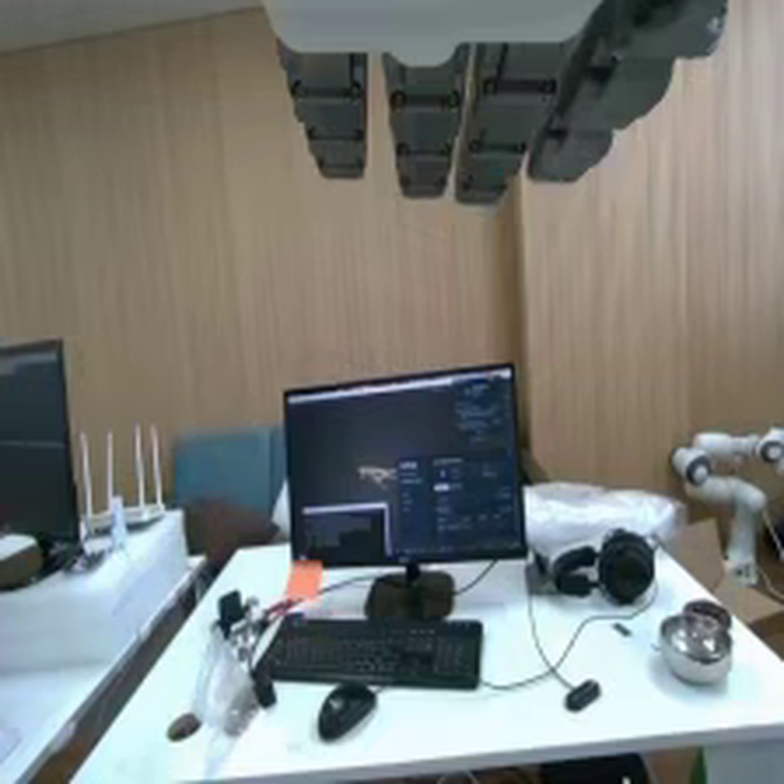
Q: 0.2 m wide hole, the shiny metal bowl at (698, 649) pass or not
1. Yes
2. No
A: 1
